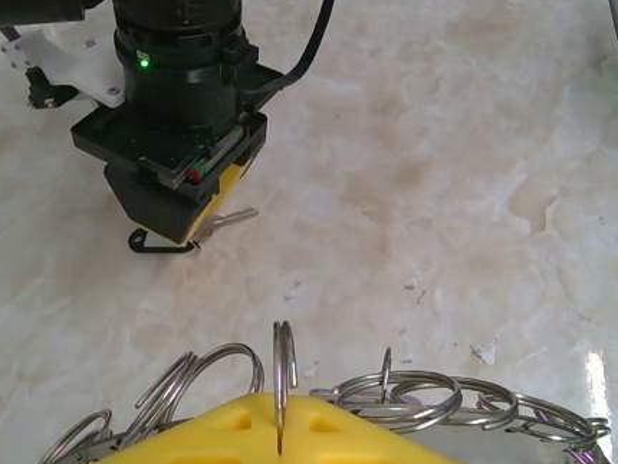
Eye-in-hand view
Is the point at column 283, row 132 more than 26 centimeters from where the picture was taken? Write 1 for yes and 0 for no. 1
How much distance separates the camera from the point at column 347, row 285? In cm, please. Approximately 34.7 centimeters
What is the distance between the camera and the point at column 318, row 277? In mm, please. Approximately 351 millimeters
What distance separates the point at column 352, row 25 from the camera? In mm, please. Approximately 494 millimeters
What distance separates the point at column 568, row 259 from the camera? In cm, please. Approximately 34.7 centimeters
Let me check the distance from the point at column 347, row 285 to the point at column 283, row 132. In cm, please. Approximately 13.9 centimeters
